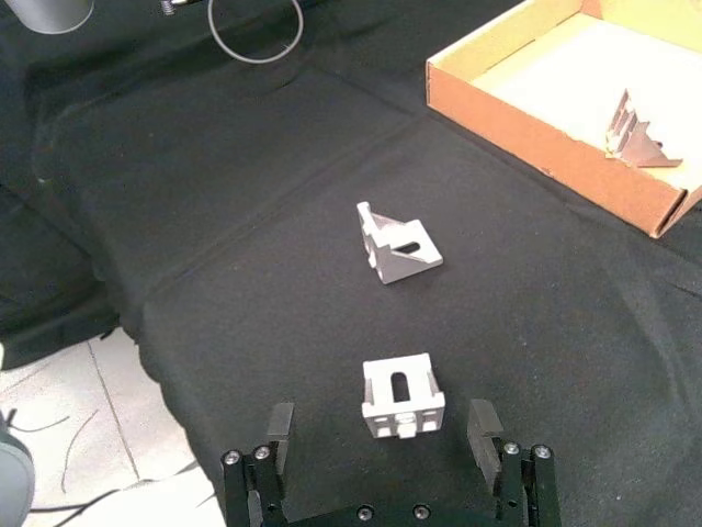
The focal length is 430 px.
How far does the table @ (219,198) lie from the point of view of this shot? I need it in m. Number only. 0.329
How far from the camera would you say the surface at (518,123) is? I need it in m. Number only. 0.291
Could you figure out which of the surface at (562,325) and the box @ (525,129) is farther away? box @ (525,129)
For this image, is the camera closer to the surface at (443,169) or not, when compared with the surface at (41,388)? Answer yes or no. yes
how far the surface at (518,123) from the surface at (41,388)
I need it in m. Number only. 1.300
